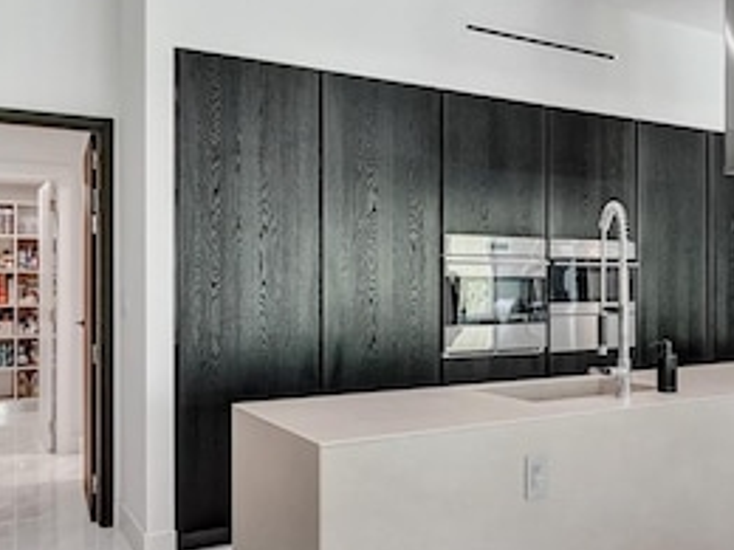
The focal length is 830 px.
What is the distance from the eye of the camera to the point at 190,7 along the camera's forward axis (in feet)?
13.1

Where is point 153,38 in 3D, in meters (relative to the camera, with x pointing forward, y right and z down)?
(3.90, -0.98, -1.09)

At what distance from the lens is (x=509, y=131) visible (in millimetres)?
4772

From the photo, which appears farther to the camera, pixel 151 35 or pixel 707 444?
pixel 151 35

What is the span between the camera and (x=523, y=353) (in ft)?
15.8

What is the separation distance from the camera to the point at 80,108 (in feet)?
14.4

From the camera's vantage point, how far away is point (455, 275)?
456cm

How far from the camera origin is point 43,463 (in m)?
5.94

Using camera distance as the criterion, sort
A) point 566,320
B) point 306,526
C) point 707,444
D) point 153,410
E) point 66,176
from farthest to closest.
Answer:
point 66,176 > point 566,320 > point 153,410 > point 707,444 > point 306,526

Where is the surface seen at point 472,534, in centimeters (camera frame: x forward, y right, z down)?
(215, 28, 69)

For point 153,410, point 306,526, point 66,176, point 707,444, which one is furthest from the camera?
point 66,176

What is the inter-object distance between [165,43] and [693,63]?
378cm

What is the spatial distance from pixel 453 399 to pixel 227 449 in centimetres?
171

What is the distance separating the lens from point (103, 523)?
438 centimetres

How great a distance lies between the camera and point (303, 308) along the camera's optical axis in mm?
4129

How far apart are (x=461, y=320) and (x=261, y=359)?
1.19 meters

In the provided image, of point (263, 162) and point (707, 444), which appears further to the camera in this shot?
point (263, 162)

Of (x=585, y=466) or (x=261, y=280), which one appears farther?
(x=261, y=280)

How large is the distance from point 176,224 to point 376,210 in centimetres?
105

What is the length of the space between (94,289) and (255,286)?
124 centimetres

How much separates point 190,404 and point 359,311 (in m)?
0.98

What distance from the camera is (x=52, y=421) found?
6.46 meters

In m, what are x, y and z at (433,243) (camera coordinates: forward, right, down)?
(4.48, 0.37, -0.16)
